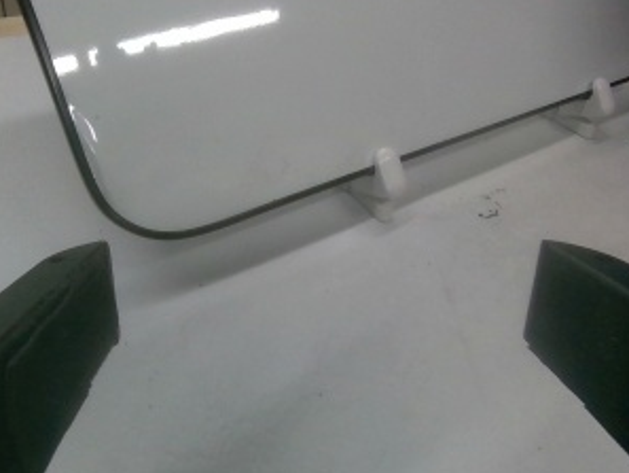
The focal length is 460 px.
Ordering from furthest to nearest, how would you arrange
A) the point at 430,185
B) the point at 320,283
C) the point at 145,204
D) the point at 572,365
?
the point at 430,185, the point at 320,283, the point at 145,204, the point at 572,365

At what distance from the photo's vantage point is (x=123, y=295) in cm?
18.1

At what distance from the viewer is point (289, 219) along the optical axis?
0.727 ft

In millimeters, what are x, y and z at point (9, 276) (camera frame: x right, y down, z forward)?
(-126, 17, 179)

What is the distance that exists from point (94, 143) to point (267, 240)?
8.6cm

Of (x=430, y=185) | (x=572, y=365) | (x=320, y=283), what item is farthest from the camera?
(x=430, y=185)

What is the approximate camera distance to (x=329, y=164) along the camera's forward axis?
20.0 centimetres

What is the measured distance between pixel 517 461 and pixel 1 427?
15.6cm

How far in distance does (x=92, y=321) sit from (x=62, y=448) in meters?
0.089

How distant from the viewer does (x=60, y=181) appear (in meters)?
0.220

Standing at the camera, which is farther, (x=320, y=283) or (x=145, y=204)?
(x=320, y=283)

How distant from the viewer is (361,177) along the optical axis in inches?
8.25

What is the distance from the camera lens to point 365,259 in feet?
0.690

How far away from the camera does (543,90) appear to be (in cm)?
26.8

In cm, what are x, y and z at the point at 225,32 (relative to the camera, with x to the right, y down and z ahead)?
(-3.5, -7.9, 17.4)

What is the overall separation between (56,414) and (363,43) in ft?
0.618

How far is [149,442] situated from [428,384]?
100 millimetres

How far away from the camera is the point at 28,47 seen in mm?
303

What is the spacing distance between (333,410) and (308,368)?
1.8cm

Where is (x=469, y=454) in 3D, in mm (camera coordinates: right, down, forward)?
(51, 72, 157)

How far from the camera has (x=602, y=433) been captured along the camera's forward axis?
0.554ft

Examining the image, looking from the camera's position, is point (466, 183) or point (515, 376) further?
point (466, 183)

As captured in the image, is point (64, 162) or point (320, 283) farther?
point (64, 162)
